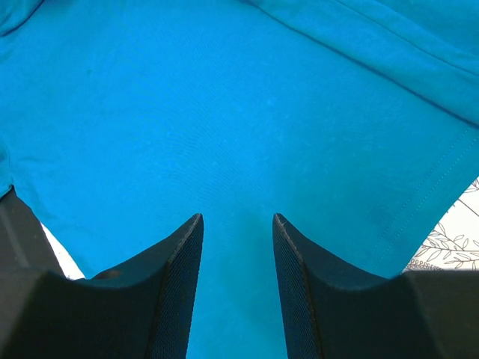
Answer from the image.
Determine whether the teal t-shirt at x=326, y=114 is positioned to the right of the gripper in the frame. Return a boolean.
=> True
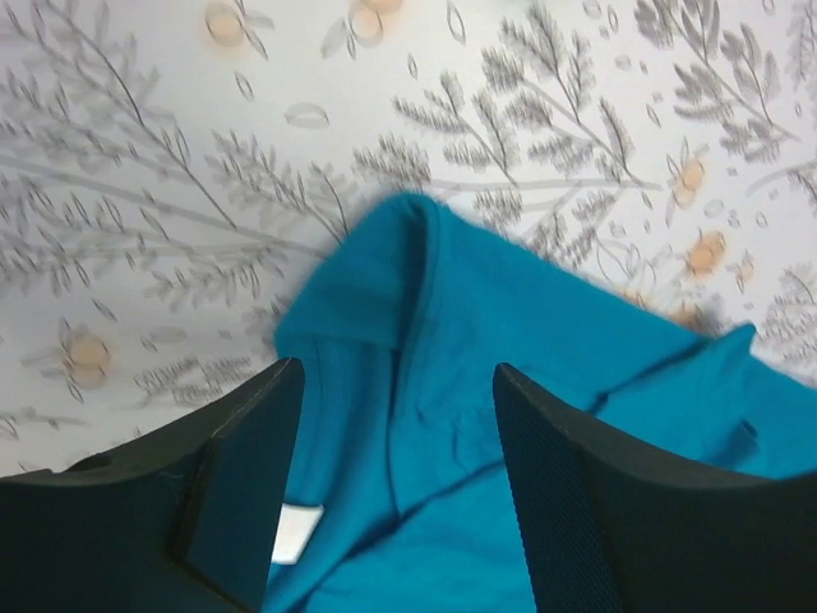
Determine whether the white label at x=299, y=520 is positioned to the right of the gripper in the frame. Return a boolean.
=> False
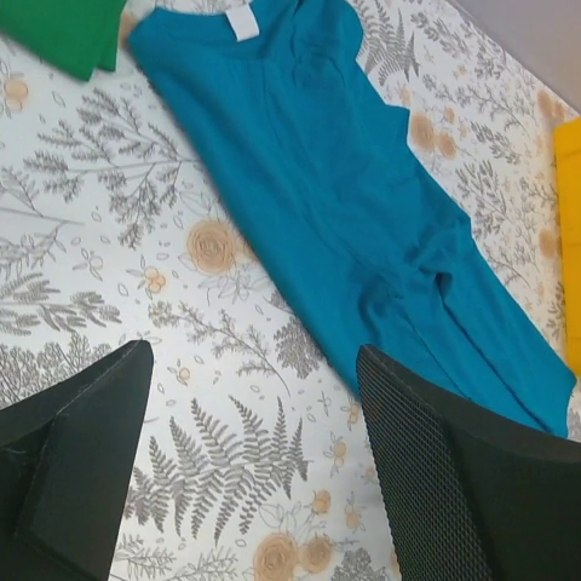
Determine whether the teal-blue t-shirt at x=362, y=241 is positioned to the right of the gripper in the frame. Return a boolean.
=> True
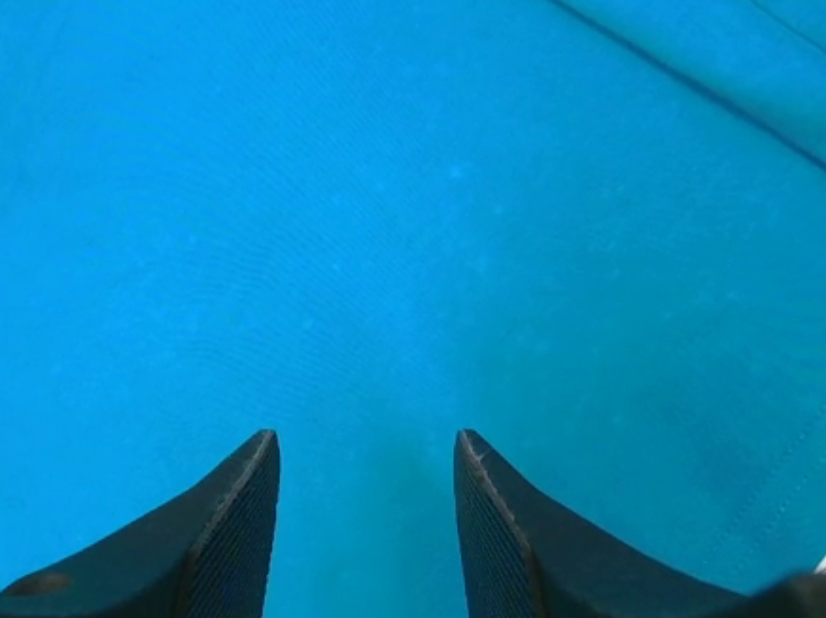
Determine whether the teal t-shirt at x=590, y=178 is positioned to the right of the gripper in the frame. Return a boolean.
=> True
